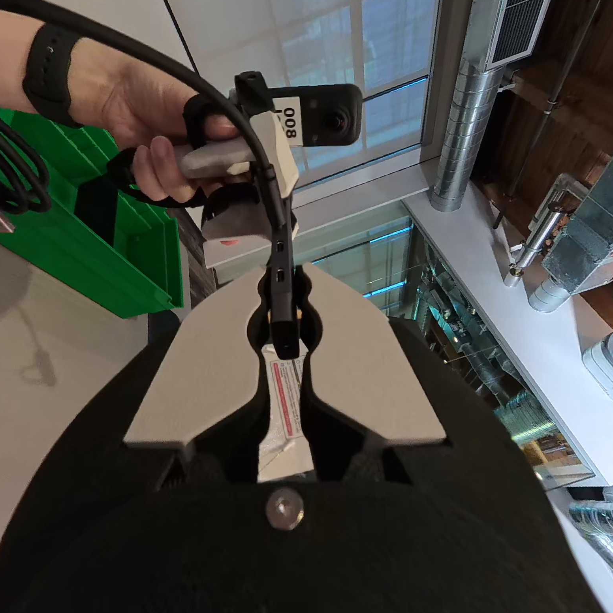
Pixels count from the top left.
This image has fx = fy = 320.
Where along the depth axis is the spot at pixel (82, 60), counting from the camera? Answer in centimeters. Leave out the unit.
19.4

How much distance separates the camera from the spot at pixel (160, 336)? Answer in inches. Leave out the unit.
3.5

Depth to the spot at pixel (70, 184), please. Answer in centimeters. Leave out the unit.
47.3

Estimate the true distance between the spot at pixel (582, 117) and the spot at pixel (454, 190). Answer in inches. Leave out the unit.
44.8

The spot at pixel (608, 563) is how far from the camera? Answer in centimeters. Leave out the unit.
270.2

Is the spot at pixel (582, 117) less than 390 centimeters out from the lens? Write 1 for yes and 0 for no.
1

